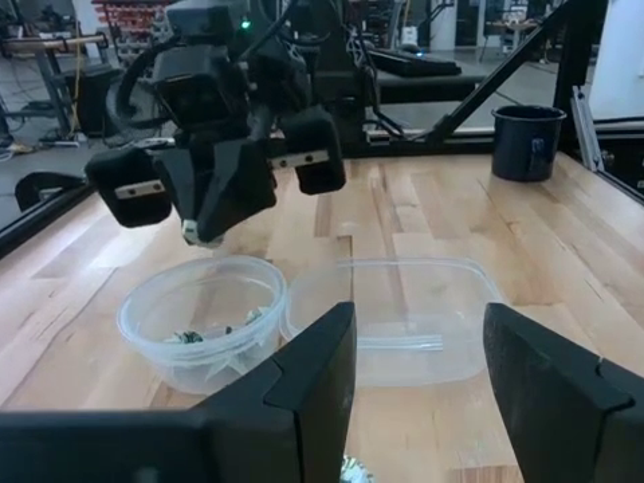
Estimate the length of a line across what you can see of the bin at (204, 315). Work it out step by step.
Physical span: about 11.3 cm
Opposite edges: (142, 356), (284, 278)
Span in the image = sqrt((284 - 142)^2 + (356 - 278)^2) = 162 px
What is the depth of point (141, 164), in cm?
32.5
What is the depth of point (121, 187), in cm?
32.7
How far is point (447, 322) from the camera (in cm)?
38.7
